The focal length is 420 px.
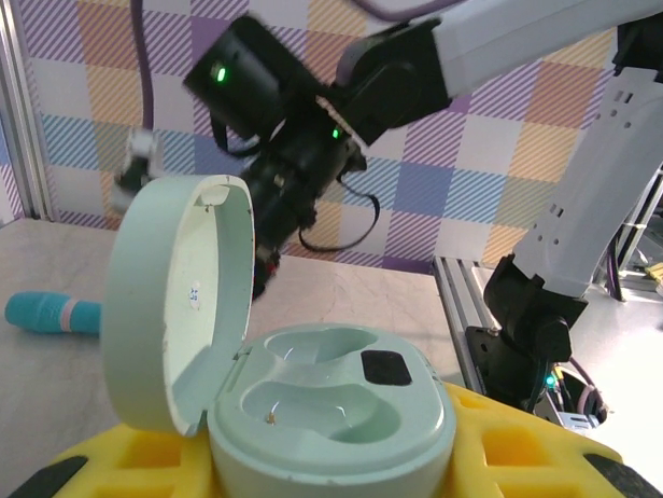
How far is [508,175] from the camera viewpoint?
69.8 cm

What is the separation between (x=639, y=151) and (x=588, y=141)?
4.2 centimetres

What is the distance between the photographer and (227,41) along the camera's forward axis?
26.4cm

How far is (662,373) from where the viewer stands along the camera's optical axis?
54.0cm

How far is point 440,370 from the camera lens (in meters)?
0.496

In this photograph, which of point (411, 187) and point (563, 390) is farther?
point (411, 187)

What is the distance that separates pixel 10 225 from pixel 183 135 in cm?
31.8

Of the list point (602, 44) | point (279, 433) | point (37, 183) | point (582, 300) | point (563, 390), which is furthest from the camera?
point (37, 183)

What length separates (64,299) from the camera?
46.8 centimetres

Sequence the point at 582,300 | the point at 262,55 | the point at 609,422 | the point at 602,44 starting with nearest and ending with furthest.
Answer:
1. the point at 262,55
2. the point at 582,300
3. the point at 609,422
4. the point at 602,44

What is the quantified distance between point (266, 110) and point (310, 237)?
0.498 meters

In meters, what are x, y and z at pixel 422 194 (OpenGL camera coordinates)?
(0.155, 0.093, -0.723)

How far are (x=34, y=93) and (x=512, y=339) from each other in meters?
0.809

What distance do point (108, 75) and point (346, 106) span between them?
1.903 ft

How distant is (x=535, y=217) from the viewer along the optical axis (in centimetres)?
72.5

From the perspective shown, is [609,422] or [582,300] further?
[609,422]

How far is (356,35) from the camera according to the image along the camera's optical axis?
0.627m

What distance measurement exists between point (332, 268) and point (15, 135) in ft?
1.886

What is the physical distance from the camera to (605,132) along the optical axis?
0.351 metres

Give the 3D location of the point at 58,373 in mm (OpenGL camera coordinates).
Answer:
(-277, -126, -424)

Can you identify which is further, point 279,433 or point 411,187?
point 411,187

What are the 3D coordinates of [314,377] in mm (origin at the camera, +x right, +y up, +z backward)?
(-3, -25, -81)

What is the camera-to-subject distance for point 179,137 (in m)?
0.713
